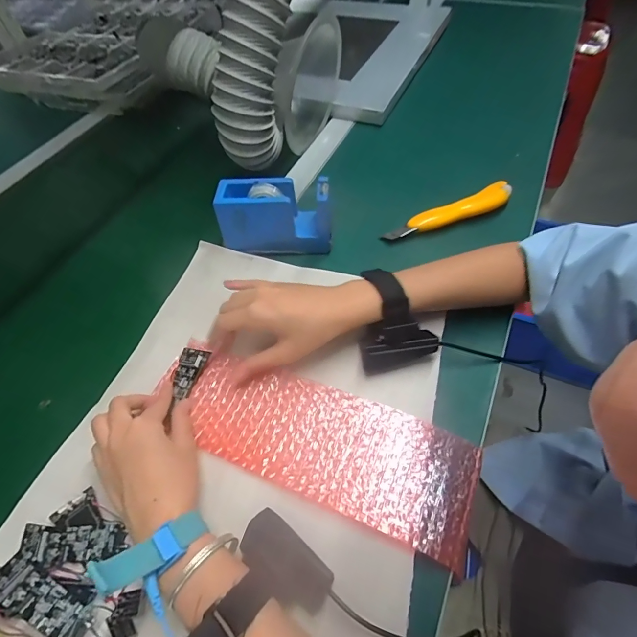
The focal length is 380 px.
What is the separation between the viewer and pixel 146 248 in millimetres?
560

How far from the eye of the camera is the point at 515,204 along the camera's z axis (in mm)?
1826

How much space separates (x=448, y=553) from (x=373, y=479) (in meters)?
0.072

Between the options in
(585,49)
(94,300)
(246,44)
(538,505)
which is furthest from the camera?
(585,49)

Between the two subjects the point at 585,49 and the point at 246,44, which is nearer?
the point at 246,44

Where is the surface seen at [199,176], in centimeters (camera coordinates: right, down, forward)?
(-16.4, -19.6, 52.8)

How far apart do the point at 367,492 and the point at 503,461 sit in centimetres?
31.9

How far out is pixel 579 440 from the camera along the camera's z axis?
527 millimetres

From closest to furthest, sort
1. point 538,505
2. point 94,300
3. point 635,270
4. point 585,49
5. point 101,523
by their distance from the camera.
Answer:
point 635,270, point 101,523, point 538,505, point 94,300, point 585,49

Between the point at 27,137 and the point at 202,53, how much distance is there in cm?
92.0

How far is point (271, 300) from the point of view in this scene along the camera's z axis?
1.121 ft

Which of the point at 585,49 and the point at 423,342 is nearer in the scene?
the point at 423,342

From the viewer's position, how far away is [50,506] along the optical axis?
0.317 metres

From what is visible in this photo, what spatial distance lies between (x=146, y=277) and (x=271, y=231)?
23.7 cm

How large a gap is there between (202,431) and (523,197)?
6.248ft

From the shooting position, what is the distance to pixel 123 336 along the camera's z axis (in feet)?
1.860

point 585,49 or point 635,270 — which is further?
point 585,49

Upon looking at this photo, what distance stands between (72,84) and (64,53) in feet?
0.705

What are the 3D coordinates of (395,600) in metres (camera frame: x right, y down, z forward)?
(0.055, 0.201, 0.274)

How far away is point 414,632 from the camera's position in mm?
263

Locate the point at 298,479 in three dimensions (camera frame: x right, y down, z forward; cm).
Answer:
(-1.7, 13.3, 31.7)

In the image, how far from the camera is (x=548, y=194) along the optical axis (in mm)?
1726

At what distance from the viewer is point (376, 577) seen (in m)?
0.283
